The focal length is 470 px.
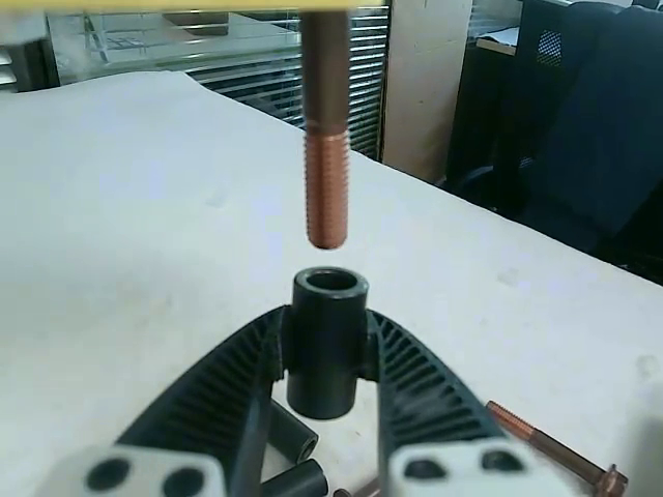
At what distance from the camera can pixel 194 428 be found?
87mm

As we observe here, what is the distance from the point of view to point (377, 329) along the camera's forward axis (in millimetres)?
124

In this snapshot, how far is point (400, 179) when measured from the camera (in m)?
0.528

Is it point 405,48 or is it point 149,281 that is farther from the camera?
point 405,48

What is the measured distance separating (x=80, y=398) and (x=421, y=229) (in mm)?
306

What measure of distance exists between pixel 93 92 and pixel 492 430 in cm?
67.0

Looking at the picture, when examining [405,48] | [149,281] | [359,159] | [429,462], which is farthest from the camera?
[405,48]

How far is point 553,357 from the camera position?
0.326m

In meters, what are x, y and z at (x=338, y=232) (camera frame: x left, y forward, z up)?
(0.001, 0.114, 0.004)

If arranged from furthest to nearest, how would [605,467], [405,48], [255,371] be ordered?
[405,48] > [605,467] > [255,371]

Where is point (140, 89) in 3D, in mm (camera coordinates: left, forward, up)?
(274, 642, 218)

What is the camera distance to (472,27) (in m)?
1.539

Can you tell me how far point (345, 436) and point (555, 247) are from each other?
0.303m

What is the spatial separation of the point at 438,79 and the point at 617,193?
1166mm

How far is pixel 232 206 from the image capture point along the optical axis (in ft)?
1.405

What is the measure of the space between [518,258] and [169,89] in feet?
1.707

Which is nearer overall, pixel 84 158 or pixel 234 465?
pixel 234 465

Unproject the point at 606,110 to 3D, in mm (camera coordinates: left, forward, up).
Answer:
(-256, 451, 133)

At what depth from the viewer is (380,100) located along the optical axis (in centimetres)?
140.9

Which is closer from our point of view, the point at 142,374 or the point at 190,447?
the point at 190,447

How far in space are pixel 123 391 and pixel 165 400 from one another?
0.186 m

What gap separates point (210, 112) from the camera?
2.008ft

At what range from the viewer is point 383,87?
4.560 ft
